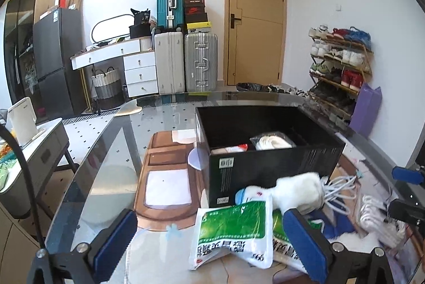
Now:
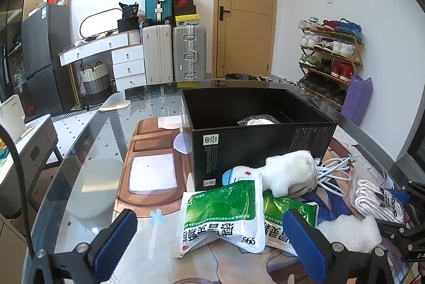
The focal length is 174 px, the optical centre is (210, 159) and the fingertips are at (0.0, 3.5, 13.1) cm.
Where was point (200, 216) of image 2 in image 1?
[214, 233]
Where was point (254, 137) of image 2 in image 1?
[266, 159]
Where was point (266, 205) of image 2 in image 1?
[275, 223]
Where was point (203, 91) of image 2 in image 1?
[217, 109]
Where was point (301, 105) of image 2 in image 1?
[312, 124]
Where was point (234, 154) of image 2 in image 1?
[247, 175]
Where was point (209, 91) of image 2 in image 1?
[223, 109]
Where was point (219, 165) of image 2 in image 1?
[232, 185]
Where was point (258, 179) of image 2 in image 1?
[268, 200]
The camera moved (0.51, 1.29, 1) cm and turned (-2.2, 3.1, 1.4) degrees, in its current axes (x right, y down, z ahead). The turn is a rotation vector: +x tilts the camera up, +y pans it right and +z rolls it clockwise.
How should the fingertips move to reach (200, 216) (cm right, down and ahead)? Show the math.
Same point in image 1: (214, 233)
Lens distortion: small
Corrected for the turn = (214, 233) rotated by (2.2, -3.1, -1.4) degrees = (206, 225)
Shift in y = 225 - 216 = 9 px, too small to triangulate
Estimated depth: about 13.8 cm
Right of the camera: about -0.9 cm
Down from the camera: about 4.7 cm
Offset = (right, down, depth) - fingertips = (-0.9, 4.7, 13.8) - (0.0, 3.5, 13.1) = (-0.9, 1.2, 0.7) cm
Between the fingers? maybe
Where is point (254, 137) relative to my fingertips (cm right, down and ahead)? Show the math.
Same point in image 1: (266, 159)
Lens distortion: too large to triangulate
Estimated depth: about 15.2 cm
Right of the camera = (x - centre x) * depth / focal length = (254 - 210) * 15.2 / 174 = 3.8 cm
Down from the camera = (y - centre y) * depth / focal length = (137 - 159) * 15.2 / 174 = -1.9 cm
Offset = (right, down, depth) - fingertips = (3.8, -1.9, 15.2) - (0.0, 3.5, 13.1) = (3.8, -5.4, 2.1) cm
Between the fingers? no
